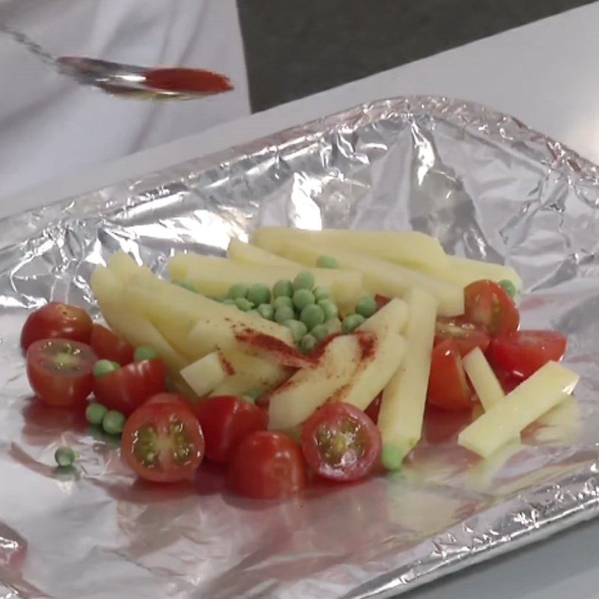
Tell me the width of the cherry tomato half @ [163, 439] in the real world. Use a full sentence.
The cherry tomato half @ [163, 439] is roughly 2.8 centimeters across.
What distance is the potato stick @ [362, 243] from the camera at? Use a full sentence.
The potato stick @ [362, 243] lies at roughly 72.4 centimeters from the camera.
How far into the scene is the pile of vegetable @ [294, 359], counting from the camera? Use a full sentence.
In this image, the depth of the pile of vegetable @ [294, 359] is roughly 65.4 centimeters.
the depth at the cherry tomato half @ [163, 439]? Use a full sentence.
Measured from the camera, the cherry tomato half @ [163, 439] is 62.7 centimeters away.
